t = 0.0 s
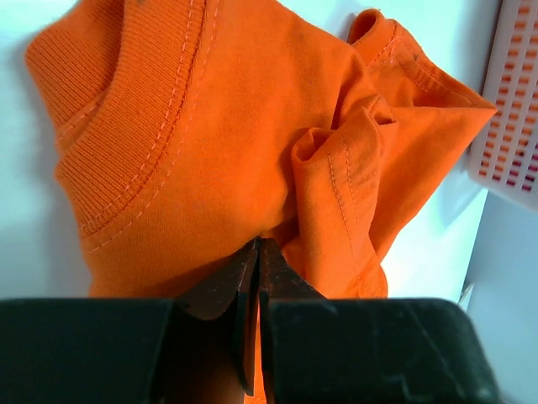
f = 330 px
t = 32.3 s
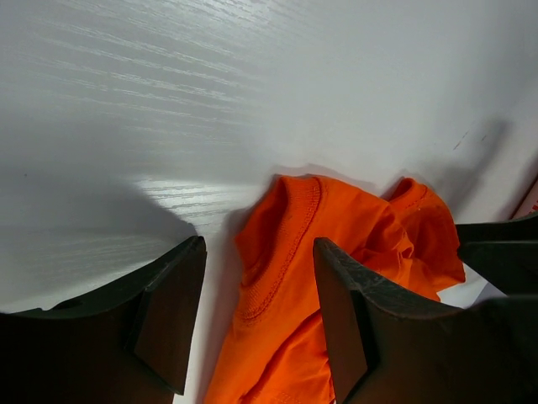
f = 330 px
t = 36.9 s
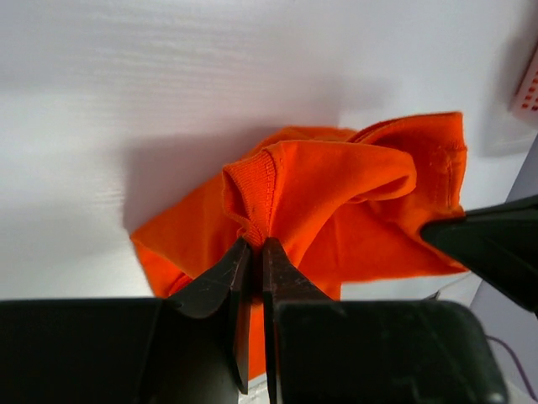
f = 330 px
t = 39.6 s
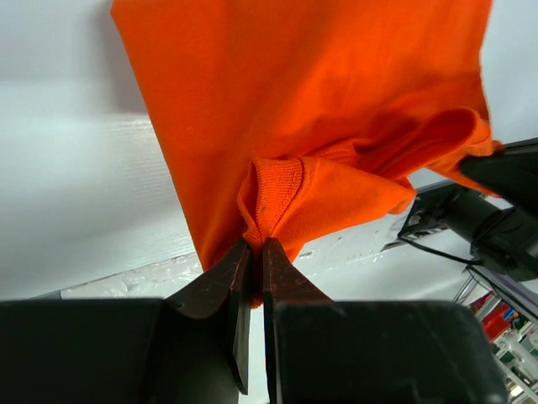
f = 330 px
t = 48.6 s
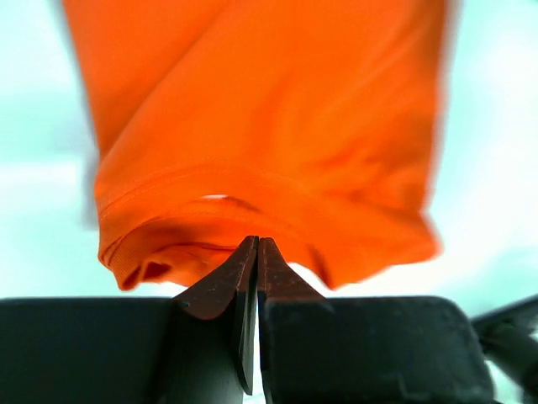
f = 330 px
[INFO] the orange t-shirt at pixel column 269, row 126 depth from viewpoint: 16.9 cm
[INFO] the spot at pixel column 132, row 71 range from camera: 15.6 cm
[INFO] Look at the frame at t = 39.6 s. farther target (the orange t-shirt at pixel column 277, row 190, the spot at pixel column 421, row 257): The spot at pixel column 421, row 257
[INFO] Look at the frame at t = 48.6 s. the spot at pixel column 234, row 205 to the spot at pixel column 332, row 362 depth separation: 16.1 cm
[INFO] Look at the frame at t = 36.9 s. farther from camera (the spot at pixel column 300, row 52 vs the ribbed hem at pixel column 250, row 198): The spot at pixel column 300, row 52
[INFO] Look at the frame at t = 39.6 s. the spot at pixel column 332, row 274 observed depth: 46.1 cm
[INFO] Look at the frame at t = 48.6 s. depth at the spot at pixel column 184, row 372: 3.9 cm
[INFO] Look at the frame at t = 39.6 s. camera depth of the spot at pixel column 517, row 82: 40.8 cm
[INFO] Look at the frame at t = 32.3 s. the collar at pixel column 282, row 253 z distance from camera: 16.4 cm
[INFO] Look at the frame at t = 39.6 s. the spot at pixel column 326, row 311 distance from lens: 3.3 cm
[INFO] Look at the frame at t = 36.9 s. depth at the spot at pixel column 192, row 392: 5.2 cm
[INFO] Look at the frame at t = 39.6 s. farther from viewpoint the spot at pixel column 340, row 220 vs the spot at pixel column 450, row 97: The spot at pixel column 450, row 97
